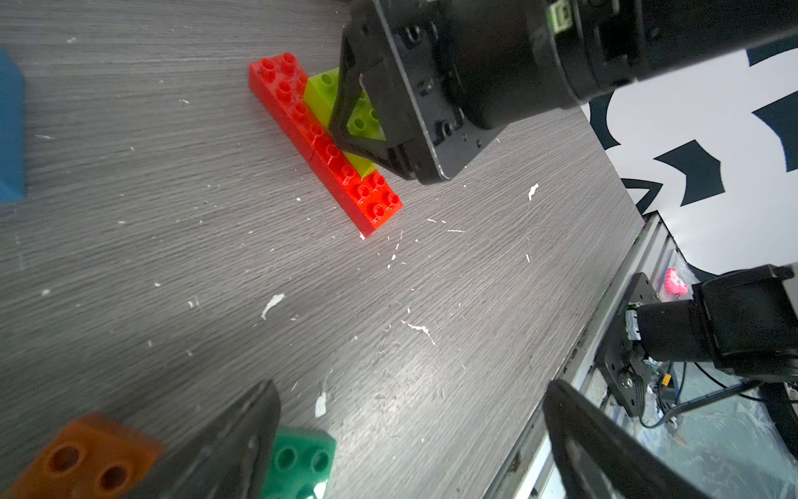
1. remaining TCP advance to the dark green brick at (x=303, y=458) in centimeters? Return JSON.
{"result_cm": 1.1}
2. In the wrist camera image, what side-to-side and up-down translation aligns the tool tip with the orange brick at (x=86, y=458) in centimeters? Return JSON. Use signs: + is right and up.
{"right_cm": -11.2, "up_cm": -2.0}
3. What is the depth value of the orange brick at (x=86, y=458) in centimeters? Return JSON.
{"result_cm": 9.8}
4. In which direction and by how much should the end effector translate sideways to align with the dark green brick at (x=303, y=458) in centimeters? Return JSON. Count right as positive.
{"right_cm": -4.8}
